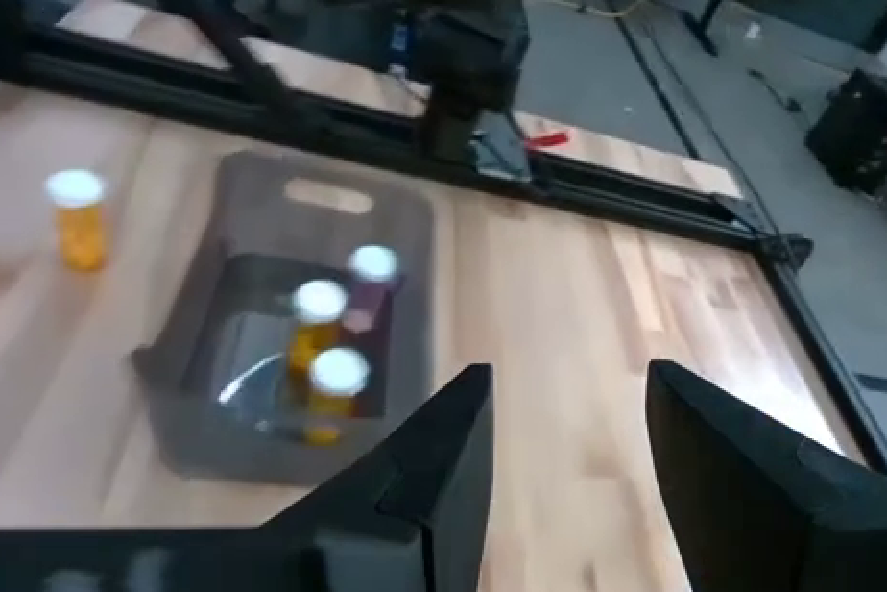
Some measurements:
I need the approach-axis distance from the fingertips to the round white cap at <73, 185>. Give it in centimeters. I'd say 26.0 centimeters.
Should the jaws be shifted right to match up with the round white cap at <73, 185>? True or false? False.
